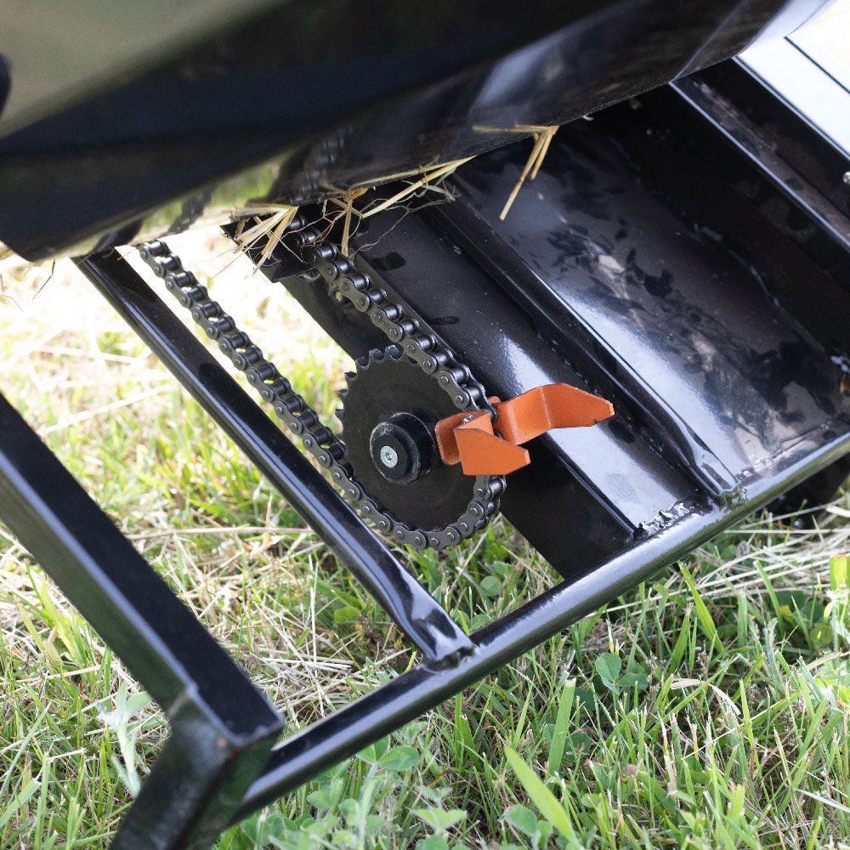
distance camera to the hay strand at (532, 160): 36.3 inches
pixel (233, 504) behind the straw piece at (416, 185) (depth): 11.2 inches
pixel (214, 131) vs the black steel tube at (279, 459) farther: the black steel tube at (279, 459)
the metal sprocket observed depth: 36.5 inches
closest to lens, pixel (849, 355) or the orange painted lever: the orange painted lever
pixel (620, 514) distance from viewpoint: 35.3 inches
